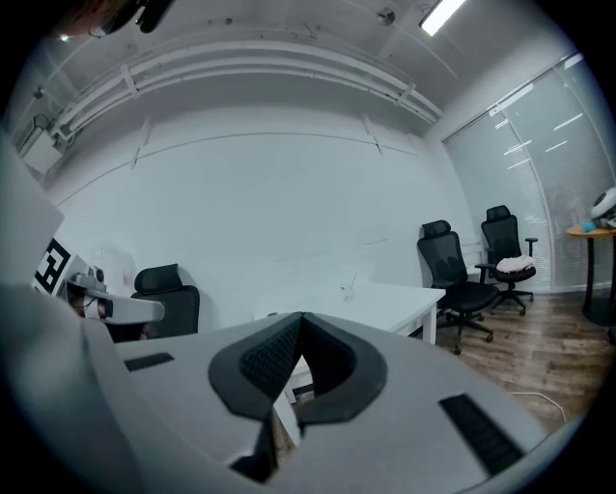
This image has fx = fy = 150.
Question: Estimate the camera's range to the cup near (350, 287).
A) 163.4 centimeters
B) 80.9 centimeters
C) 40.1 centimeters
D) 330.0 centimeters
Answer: B

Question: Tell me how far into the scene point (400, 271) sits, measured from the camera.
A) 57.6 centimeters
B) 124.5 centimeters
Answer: B

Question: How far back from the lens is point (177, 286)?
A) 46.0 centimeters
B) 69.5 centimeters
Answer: B

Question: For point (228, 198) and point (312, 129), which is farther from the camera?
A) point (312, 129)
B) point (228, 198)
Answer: A

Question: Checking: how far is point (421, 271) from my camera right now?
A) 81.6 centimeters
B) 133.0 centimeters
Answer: B

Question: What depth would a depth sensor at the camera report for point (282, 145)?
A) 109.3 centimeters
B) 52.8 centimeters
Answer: A

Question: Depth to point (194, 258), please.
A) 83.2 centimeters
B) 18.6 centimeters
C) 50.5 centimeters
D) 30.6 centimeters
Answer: A

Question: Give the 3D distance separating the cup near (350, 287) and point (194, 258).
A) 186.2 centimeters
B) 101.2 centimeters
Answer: B

